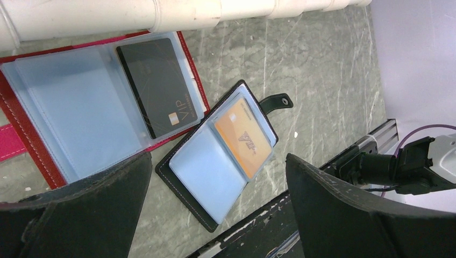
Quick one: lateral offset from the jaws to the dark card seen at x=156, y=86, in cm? It comes to 6.1 centimeters to the left.
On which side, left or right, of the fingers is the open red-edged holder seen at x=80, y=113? Hmm, left.
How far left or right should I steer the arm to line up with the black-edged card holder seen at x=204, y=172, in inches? That's 0.7 inches to the left.
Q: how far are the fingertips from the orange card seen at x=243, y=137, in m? roughly 0.132 meters
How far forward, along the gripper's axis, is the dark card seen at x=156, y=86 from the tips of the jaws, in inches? 3.4 inches more.
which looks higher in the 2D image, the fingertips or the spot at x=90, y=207 In the 2D image, the fingertips appear higher than the spot at x=90, y=207.
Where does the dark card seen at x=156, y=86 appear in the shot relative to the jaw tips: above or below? In the shot, the dark card seen at x=156, y=86 is above the jaw tips.
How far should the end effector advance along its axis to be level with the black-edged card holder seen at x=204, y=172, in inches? 1.6 inches.
